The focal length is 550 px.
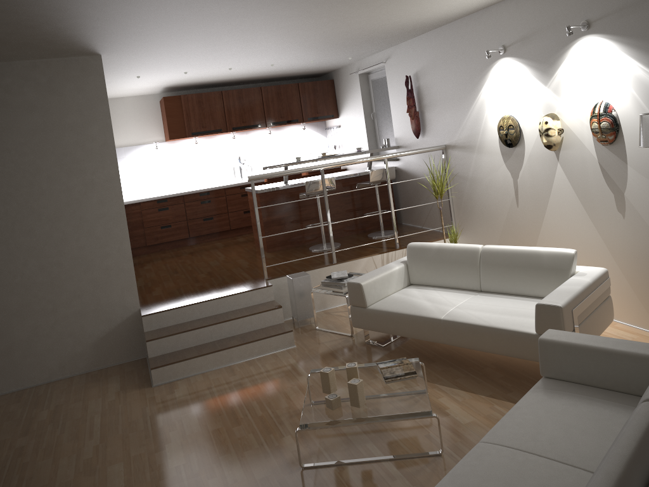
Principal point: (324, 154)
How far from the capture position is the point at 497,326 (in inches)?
146

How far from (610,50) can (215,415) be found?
388cm

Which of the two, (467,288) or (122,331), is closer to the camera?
(467,288)

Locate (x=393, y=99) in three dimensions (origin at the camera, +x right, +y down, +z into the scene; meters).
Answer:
(0.91, -0.72, 7.33)

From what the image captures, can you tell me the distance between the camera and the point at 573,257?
3965mm

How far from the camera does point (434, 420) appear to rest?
3.36 metres

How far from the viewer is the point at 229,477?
10.1ft

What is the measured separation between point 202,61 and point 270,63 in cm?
117

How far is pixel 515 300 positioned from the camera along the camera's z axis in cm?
410

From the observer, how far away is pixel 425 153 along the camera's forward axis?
22.2ft

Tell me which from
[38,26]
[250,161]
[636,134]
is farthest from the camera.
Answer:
[250,161]

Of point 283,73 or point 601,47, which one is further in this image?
point 283,73

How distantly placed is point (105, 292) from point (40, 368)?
0.80m

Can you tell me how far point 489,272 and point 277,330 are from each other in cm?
191

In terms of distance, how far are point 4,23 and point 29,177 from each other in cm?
169

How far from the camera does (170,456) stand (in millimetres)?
3373

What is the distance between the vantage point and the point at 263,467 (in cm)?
313

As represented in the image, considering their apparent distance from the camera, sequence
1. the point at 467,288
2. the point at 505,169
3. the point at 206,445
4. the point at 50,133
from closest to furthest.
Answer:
the point at 206,445 → the point at 467,288 → the point at 50,133 → the point at 505,169

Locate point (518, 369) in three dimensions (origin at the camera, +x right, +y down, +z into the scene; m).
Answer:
(1.36, 1.50, 3.87)

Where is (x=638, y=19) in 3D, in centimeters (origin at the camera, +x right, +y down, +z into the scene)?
(220, -95, 389)

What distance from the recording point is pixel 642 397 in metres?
1.99

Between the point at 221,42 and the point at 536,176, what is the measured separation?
10.4 ft

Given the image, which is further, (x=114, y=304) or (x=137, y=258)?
(x=137, y=258)
